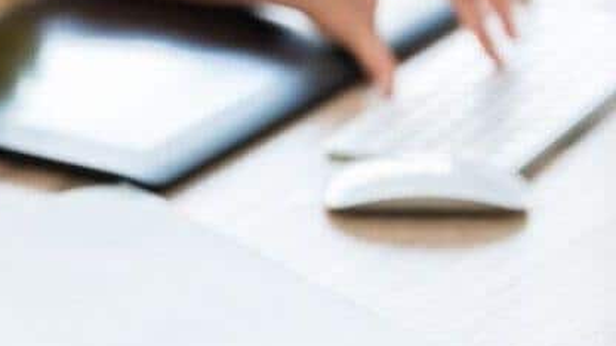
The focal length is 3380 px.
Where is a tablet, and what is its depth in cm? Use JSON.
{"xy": [122, 80], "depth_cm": 197.9}
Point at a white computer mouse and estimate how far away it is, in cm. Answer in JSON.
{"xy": [425, 187], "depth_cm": 180.1}
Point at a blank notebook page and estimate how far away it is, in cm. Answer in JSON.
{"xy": [132, 317], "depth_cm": 171.0}
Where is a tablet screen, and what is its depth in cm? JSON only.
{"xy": [92, 77], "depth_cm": 198.5}
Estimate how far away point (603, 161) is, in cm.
186.6
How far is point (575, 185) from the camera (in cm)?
183.9
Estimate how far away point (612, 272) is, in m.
1.739
